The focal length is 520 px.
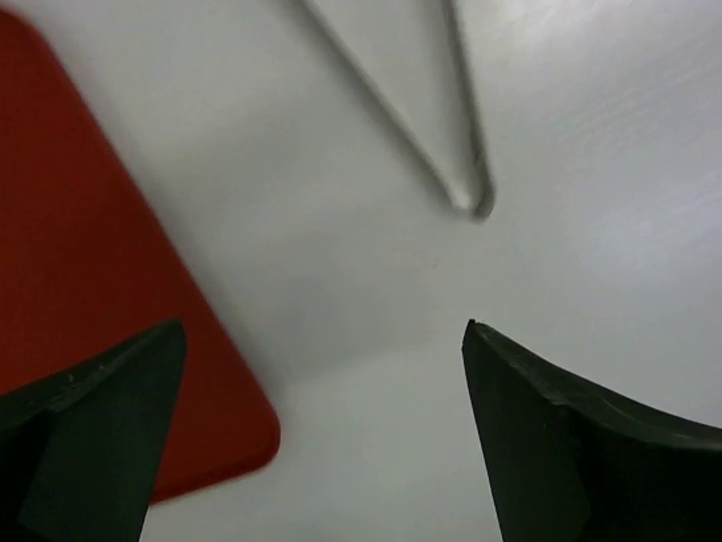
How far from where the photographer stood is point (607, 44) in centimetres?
24.3

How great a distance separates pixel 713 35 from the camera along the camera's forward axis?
0.238 metres

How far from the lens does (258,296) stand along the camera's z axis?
30.4cm

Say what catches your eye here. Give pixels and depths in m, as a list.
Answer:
- tray [36,241]: 0.303 m

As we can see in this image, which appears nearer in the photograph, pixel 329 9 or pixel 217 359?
pixel 329 9

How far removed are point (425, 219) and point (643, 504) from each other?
0.739 ft

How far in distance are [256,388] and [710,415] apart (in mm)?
266

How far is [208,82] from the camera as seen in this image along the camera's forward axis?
26.5cm

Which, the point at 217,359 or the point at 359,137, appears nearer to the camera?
the point at 359,137

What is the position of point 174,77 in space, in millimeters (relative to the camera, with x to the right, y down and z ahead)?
(-97, -101, 265)

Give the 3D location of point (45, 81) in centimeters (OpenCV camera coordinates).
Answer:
(-16.9, -10.1, 26.9)

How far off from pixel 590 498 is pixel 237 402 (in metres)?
0.282

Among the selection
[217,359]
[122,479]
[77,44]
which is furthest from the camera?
[217,359]

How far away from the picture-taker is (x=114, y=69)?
10.47 inches

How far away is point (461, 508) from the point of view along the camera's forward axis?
0.344 m

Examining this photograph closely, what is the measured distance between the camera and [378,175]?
10.80 inches

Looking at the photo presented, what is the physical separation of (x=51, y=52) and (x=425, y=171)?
0.207 metres

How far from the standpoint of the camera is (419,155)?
0.269m
